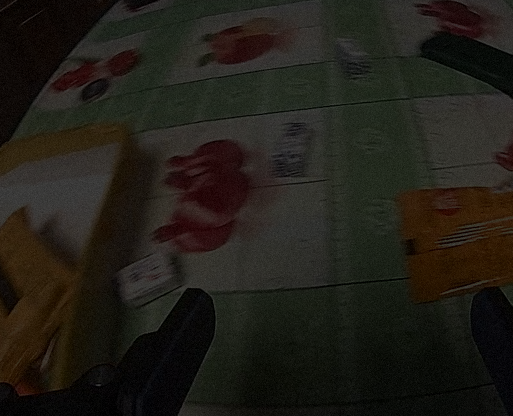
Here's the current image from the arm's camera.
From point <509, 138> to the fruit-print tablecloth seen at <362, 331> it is 156 millimetres.
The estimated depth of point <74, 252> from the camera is 241 millimetres.
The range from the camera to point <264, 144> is 262 millimetres.
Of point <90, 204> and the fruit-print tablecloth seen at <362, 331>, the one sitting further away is point <90, 204>.
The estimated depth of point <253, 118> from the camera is 282 millimetres.
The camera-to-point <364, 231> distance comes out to 204 millimetres.
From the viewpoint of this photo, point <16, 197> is 289 millimetres away.
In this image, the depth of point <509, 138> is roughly 215 millimetres.
